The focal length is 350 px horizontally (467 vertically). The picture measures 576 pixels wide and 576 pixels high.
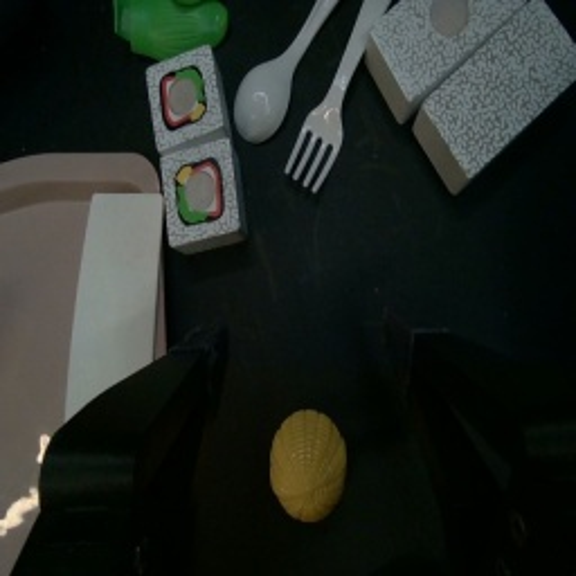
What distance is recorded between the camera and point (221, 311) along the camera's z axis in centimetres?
18.2

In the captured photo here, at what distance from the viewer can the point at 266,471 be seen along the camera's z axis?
0.570ft

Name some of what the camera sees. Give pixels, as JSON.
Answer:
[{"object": "tabletop", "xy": [473, 293]}]

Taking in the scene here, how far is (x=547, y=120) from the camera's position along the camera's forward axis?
6.96 inches
